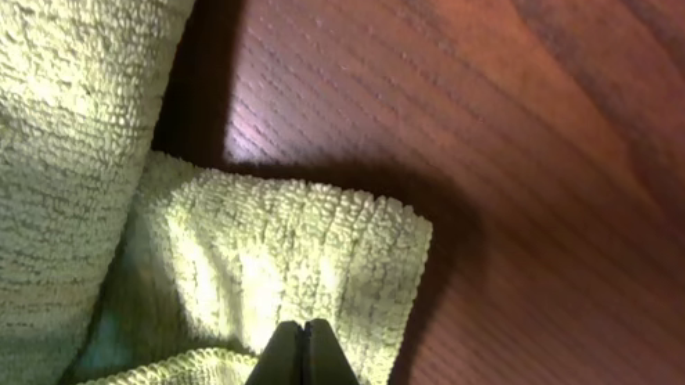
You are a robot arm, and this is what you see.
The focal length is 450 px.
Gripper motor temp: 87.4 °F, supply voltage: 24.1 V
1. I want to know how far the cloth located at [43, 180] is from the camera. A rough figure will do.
Approximately 10cm.
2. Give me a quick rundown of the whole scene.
A pale yellow-green terry cloth lies folded or bunched on a reddish-brown wood-grain surface, filling most of the left side and bottom of the view. The dark tips of the gripper show at the bottom edge, in front of the cloth. The right side is bare wood, with the cloth's shadow falling along its edge.
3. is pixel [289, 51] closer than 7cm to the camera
No.
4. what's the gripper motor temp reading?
The gripper motor temp is 87.4 °F.
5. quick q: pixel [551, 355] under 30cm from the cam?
Yes.
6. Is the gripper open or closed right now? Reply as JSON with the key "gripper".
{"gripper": "closed"}
